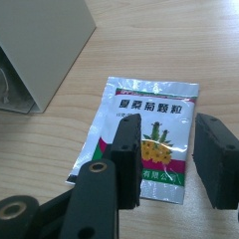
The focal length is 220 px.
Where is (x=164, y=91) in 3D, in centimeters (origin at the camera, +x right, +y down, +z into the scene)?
(3.3, -2.0, 15.6)

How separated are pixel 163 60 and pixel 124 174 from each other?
13.5 centimetres

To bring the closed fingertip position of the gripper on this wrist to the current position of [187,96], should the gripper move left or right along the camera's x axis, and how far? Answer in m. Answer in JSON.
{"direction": "right", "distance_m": 0.024}

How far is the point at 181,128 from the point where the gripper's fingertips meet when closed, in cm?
2.7

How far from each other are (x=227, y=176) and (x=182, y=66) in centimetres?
12.5

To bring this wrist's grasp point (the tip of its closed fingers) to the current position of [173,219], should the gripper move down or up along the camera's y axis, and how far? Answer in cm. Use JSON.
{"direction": "down", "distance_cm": 4.6}

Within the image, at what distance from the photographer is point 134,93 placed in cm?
16.1

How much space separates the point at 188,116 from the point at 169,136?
0.019m

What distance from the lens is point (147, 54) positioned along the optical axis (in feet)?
0.637

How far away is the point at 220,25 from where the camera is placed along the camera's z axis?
0.606ft

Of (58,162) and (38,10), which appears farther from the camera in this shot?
(38,10)

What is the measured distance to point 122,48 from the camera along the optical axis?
212mm

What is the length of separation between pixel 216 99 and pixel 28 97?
0.148 metres

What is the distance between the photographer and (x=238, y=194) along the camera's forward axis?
0.210 feet

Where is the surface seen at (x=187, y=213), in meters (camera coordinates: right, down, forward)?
(0.036, 0.049, 0.109)

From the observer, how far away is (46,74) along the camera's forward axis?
19.3 cm

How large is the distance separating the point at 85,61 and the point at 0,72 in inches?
3.02

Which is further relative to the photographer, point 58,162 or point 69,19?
point 69,19

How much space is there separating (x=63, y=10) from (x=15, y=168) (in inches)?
5.63

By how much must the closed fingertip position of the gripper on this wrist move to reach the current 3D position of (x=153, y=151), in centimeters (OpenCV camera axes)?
(-0.4, 1.3, 1.9)

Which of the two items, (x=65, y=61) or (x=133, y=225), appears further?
(x=65, y=61)

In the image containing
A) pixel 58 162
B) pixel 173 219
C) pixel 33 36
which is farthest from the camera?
pixel 33 36

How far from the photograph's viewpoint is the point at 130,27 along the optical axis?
0.231m

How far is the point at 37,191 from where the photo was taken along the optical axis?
0.150 m

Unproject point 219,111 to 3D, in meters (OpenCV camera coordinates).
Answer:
(0.067, -0.006, 0.137)

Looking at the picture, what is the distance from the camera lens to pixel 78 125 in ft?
0.566

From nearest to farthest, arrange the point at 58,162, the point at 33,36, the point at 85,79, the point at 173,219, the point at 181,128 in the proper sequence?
the point at 173,219, the point at 181,128, the point at 58,162, the point at 33,36, the point at 85,79
